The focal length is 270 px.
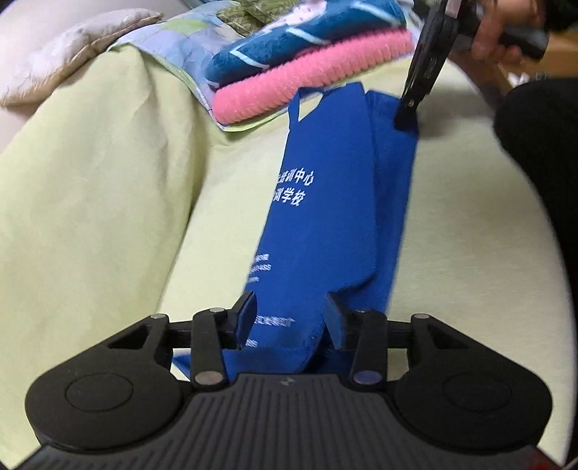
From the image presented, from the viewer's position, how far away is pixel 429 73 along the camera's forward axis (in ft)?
0.621

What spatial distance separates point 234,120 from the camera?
0.619 metres

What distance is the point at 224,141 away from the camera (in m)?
0.677

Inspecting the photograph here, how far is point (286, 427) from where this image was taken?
47 millimetres

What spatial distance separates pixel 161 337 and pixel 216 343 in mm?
20

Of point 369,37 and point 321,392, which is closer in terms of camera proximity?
point 321,392

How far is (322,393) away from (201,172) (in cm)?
66.0

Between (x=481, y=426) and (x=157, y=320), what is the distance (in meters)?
0.107

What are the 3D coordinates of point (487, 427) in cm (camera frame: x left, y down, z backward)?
(-4.2, 4.0, -3.8)

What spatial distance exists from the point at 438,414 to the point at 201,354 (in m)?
0.066

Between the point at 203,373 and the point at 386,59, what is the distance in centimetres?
59.6

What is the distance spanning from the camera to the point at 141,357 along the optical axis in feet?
0.208

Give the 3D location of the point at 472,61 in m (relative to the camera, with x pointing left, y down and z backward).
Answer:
(-0.169, -0.175, -0.172)

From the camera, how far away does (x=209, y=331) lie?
8.8cm

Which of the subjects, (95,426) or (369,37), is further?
(369,37)

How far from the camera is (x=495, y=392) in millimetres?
47

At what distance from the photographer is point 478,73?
0.591ft

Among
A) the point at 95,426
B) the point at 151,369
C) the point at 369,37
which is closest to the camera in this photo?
the point at 95,426

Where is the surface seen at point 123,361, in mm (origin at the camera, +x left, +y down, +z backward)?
(47, 32, -59)

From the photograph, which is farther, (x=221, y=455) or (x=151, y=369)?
(x=151, y=369)

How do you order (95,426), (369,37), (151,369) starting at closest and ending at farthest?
(95,426) < (151,369) < (369,37)

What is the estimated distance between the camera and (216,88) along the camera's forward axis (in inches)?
24.43
